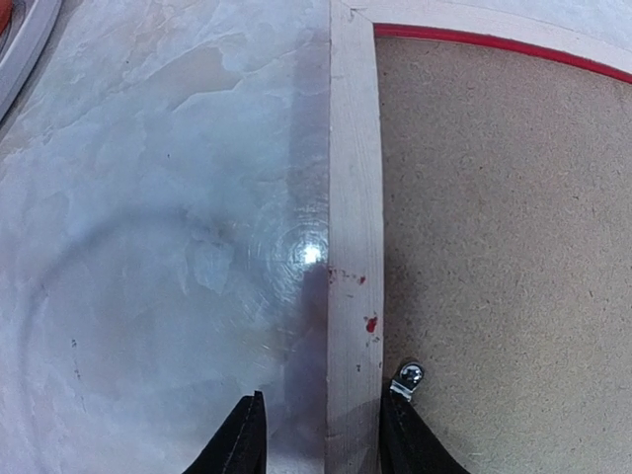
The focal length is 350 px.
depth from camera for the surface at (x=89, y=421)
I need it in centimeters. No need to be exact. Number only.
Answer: 11
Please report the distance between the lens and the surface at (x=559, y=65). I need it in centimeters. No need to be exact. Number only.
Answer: 11
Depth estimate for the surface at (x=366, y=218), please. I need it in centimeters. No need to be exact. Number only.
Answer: 10
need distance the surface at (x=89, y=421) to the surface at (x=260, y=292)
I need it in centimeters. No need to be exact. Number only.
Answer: 9
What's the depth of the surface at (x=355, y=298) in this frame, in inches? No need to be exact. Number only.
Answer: 4
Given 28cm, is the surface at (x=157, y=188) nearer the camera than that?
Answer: yes
